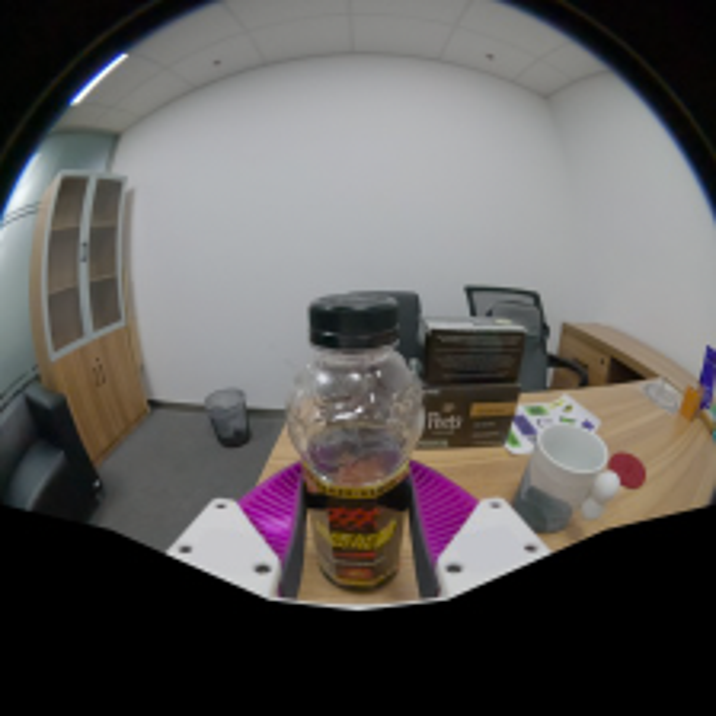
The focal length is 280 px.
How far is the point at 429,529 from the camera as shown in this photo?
88 millimetres

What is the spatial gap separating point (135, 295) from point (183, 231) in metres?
0.655

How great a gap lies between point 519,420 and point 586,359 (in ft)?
3.297

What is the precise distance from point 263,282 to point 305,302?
0.275 m

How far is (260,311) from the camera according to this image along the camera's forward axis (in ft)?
5.164

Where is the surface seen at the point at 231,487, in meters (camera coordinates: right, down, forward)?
(-0.645, 0.660, 1.189)

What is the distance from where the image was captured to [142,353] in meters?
1.685

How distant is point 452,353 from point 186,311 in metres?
1.799

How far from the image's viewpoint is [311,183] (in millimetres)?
1326

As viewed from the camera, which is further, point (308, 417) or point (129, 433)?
point (129, 433)

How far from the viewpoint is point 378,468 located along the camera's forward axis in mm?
100

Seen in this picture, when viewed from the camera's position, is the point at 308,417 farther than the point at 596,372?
No

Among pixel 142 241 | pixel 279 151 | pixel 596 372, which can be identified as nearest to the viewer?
pixel 596 372

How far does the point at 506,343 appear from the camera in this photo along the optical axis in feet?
1.019

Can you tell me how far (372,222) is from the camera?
4.584 ft

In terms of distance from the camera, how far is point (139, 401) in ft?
5.373

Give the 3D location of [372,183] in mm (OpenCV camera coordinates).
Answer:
(69, -947, 1321)

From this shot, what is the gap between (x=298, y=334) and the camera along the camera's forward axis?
1.612 meters

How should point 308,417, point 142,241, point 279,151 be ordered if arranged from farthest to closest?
point 142,241
point 279,151
point 308,417

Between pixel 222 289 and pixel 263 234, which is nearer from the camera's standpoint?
pixel 263 234

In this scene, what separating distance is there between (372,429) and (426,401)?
25.4cm

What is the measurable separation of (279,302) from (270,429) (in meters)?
0.811

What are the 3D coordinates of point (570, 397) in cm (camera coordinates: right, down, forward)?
(44.8, 8.8, 46.1)
